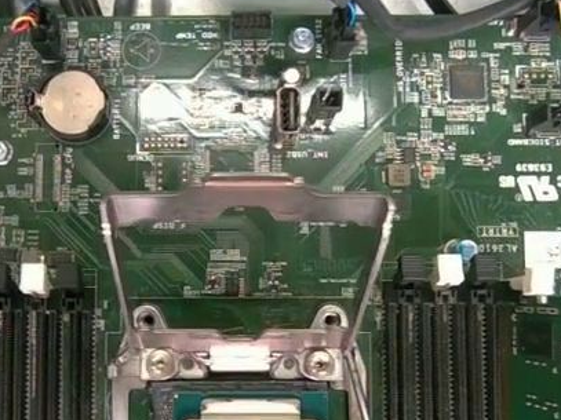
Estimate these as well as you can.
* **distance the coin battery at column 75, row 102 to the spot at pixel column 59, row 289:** 5.6 cm
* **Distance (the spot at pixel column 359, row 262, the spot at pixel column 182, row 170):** 6.1 cm
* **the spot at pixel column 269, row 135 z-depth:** 17.3 cm
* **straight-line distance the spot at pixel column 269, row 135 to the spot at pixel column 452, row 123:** 5.7 cm
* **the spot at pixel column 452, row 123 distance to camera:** 18.0 cm
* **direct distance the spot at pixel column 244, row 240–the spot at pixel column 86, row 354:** 5.9 cm
